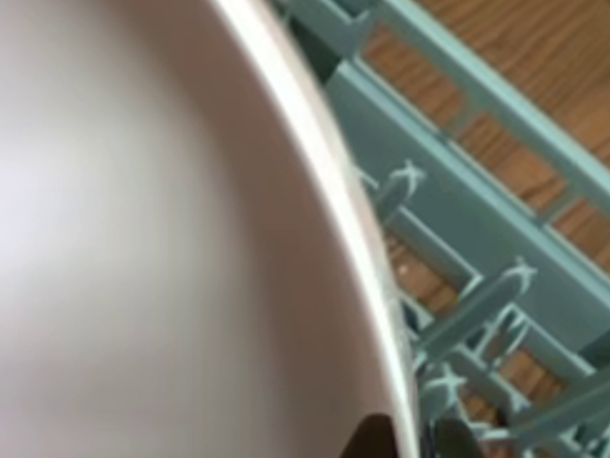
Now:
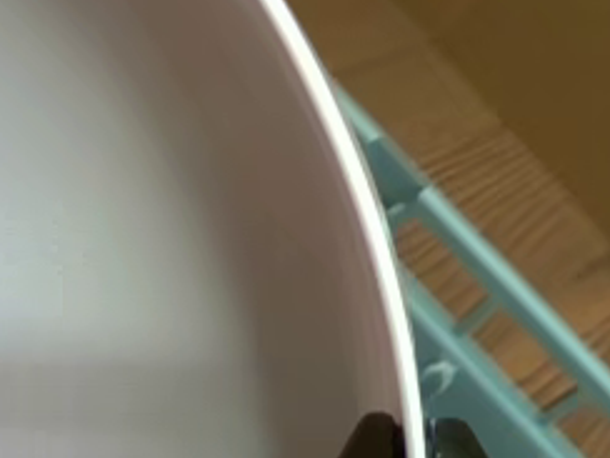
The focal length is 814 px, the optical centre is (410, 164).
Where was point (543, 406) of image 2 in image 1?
[537, 206]
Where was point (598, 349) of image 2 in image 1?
out of view
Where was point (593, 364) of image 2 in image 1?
[583, 158]
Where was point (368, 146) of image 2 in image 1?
out of view
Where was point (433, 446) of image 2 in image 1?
on the gripper
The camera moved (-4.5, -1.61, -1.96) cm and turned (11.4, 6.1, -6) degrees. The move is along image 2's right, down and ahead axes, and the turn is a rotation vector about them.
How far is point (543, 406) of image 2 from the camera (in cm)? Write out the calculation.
In image 1: (537, 206)
Lens distortion: small
With the camera's turn undone = (537, 206) rotated by (-11.4, -6.1, 6) degrees = (438, 380)
Shift in x = 438 - 543 = -105 px
Pixels from centre = 438 - 410 = 28 px
Depth = (focal length * move right - pixels from centre * move ahead) / shift = (814 * (-4.5) - 28 * (-1.96)) / (-105) = (-3663 - (-54.88)) / (-105) = -3608.12 / (-105) = 34.4 cm
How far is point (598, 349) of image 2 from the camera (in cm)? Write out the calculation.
In image 1: out of view, so can't triangulate
Depth ≈ 51.2 cm
